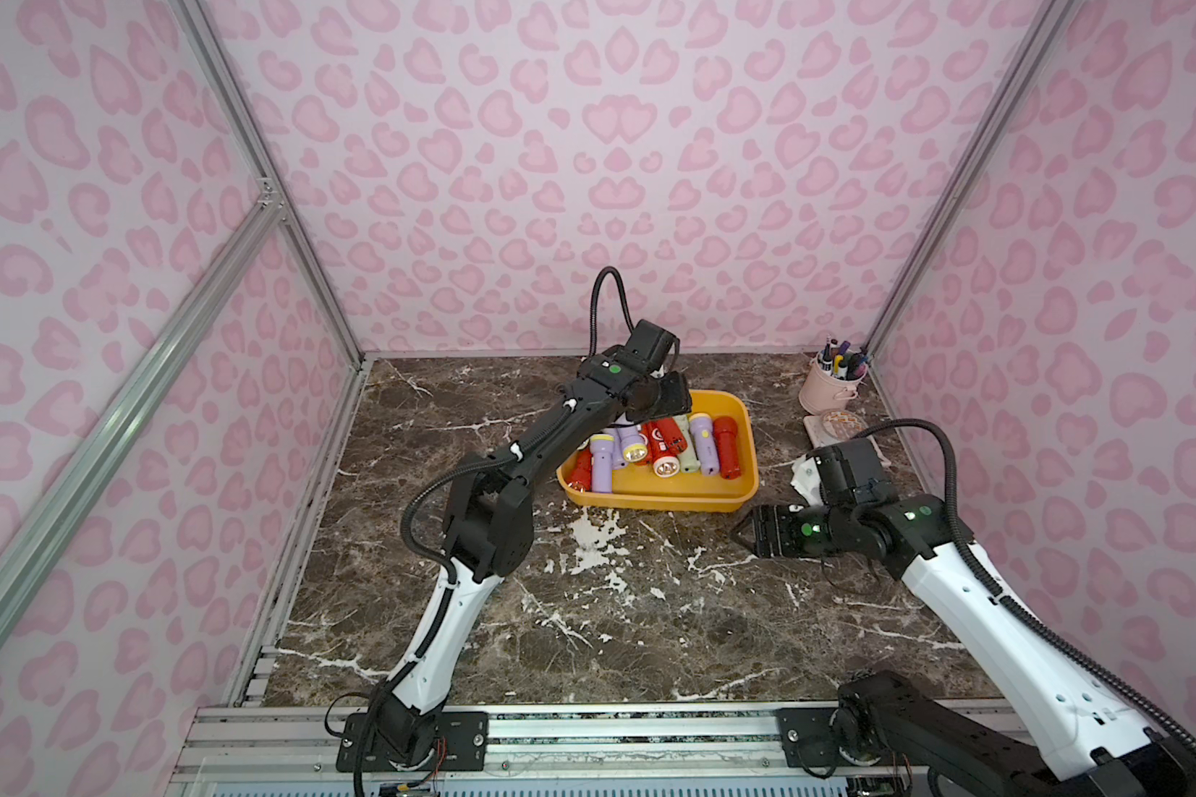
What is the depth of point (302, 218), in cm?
100.4
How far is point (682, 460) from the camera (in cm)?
100.6
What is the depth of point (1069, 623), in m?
0.780
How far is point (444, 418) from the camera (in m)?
1.125
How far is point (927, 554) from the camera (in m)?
0.505
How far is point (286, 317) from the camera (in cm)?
102.0
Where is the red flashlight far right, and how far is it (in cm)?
(726, 429), 104.7 cm
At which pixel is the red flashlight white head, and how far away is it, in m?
(667, 463), 1.004 m
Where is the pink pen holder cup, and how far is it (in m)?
(822, 393), 1.054 m
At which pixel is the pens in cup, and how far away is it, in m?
(838, 359), 1.023 m
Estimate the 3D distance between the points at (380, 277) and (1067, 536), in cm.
124.7
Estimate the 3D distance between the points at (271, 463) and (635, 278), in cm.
77.7
